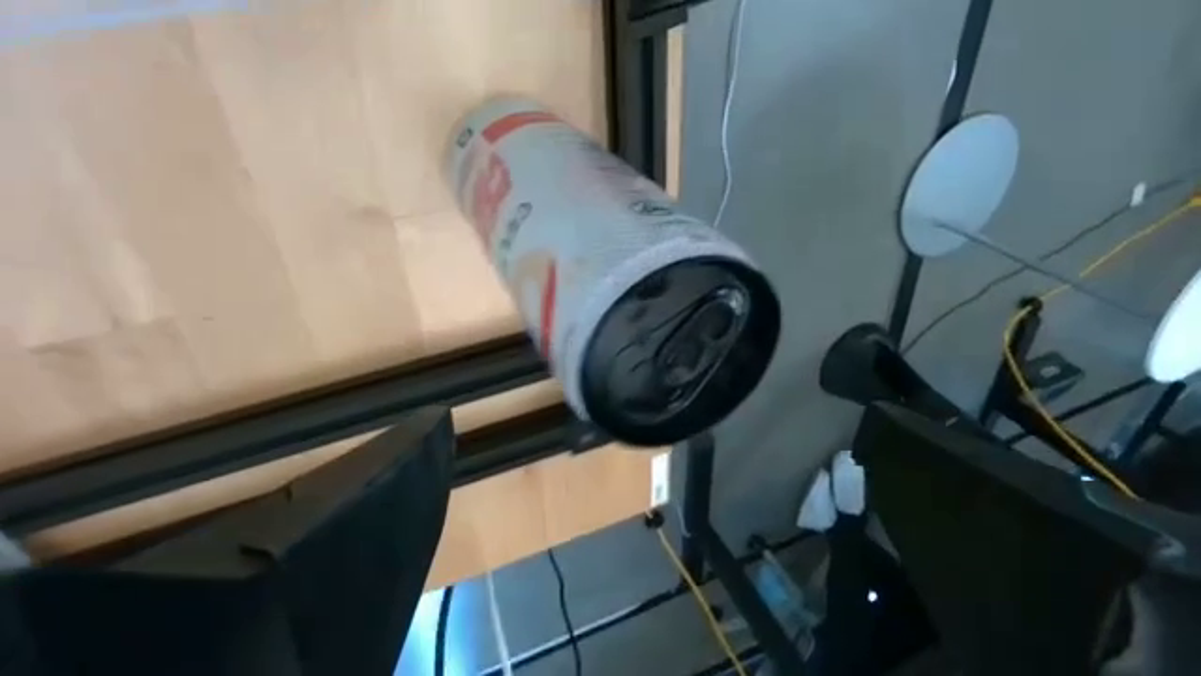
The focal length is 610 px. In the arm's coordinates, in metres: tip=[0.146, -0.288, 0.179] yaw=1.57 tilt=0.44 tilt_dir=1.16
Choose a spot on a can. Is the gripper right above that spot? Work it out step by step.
Can: at (648, 307)
Where the gripper would land: (557, 317)
Offset right in the image: about 0.018 m
Offset up in the image: about 0.004 m
Image right, in the arm's axes = (cos(yaw), sin(yaw)) = (cos(1.57), sin(1.57)) = (0.001, 1.000)
Image up, in the arm's axes = (-sin(yaw), cos(yaw)) = (-1.000, 0.001)
Move = offset right * image right + offset up * image up = 0.018 * (0.001, 1.000) + 0.004 * (-1.000, 0.001) = (-0.004, 0.018) m
Goal = tip + move = (0.146, -0.288) + (-0.004, 0.018) = (0.142, -0.270) m
Length of the move = sqrt((-0.004)^2 + 0.018^2) = 0.018 m
Lined up (within 0.02 m)? 0.018 < 0.02, so yes
